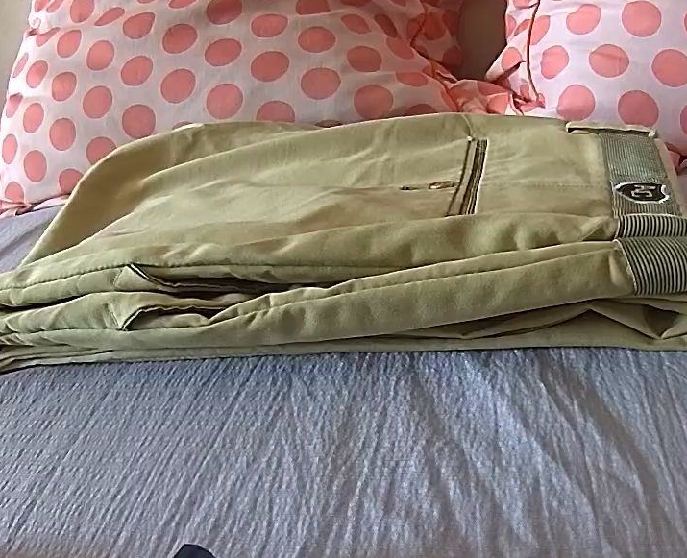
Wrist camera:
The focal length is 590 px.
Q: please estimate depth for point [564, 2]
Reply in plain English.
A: About 15.4 inches from the camera.
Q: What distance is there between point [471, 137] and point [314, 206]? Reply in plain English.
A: It's about 5.2 inches.
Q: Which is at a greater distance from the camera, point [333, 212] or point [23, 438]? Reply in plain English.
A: Probably point [333, 212].
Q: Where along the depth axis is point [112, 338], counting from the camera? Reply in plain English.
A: About 7.2 inches.
